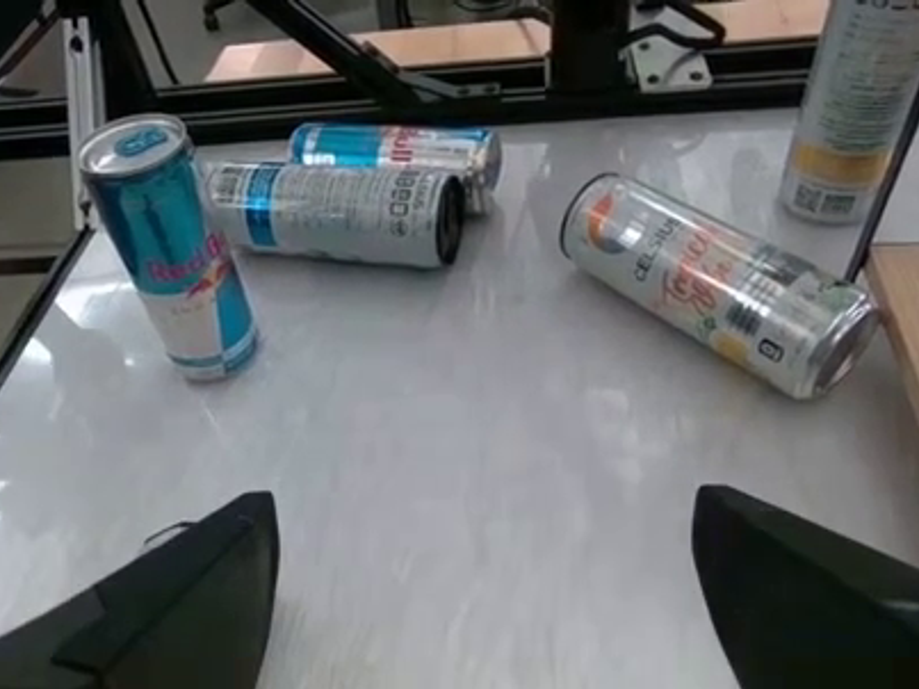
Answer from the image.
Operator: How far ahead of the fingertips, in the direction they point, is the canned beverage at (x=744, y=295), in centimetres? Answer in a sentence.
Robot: The approach depth from the fingertips to the canned beverage at (x=744, y=295) is about 24 centimetres.
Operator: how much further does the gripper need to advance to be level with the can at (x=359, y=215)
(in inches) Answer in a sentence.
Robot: Along where the gripper points, the separation between its tips and the can at (x=359, y=215) is 14 inches.
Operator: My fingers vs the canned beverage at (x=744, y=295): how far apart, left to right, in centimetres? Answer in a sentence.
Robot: Taken left-right from the claw, the canned beverage at (x=744, y=295) is located 14 centimetres right.
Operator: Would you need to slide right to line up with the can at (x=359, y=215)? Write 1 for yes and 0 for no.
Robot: 0
